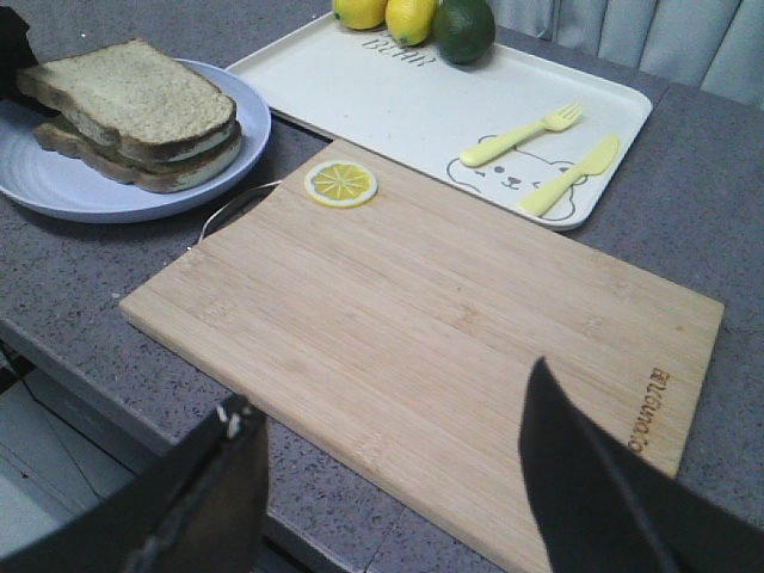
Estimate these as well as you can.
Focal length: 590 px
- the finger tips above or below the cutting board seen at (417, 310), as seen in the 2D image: below
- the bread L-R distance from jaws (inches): left by 7.9
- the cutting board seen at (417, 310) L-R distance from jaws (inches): right by 0.8
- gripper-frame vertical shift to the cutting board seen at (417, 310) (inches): down by 3.4
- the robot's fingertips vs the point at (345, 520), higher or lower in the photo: higher
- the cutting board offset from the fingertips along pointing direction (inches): 10.0
